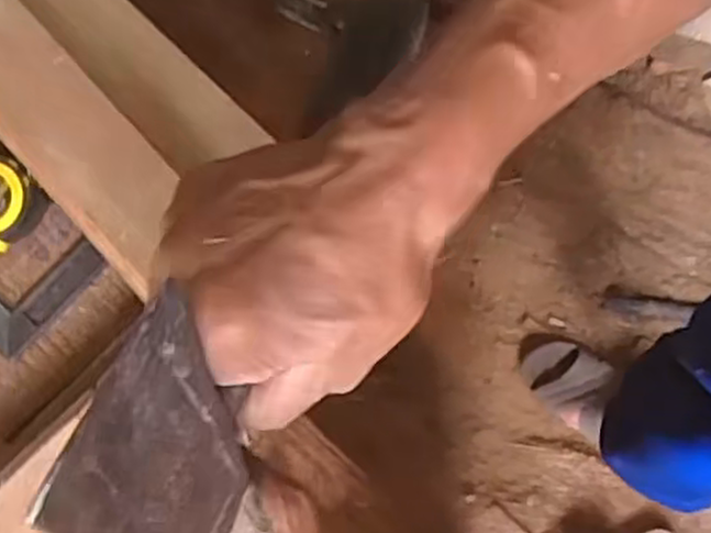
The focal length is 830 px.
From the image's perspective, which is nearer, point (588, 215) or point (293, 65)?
point (588, 215)

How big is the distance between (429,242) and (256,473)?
0.419ft

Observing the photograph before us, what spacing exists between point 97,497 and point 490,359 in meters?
1.16

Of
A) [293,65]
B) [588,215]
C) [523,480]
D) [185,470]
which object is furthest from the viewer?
[293,65]

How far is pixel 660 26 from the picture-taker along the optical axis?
0.33m

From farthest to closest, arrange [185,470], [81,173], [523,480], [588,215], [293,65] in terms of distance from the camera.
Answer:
[293,65], [588,215], [523,480], [81,173], [185,470]

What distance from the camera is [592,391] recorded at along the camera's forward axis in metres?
1.28

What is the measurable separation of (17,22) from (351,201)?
14.81 inches

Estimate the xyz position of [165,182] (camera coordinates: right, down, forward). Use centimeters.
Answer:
(-12.3, -5.4, 53.3)

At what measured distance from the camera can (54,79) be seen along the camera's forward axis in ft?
1.80

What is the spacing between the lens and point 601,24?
316 mm

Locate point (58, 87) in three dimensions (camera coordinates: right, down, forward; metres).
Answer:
(-0.196, -0.118, 0.546)

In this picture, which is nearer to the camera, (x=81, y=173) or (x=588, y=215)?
(x=81, y=173)

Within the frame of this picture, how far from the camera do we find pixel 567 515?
4.040 feet

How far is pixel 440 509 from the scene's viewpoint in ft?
4.19

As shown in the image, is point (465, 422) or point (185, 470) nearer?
point (185, 470)

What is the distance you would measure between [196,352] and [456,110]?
124mm

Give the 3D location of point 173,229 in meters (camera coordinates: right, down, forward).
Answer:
(-0.062, -0.013, 0.281)

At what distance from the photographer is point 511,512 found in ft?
4.05

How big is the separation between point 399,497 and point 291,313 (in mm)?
1074

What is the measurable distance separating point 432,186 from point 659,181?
3.997ft

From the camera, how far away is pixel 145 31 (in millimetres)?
579

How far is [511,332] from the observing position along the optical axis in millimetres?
1344
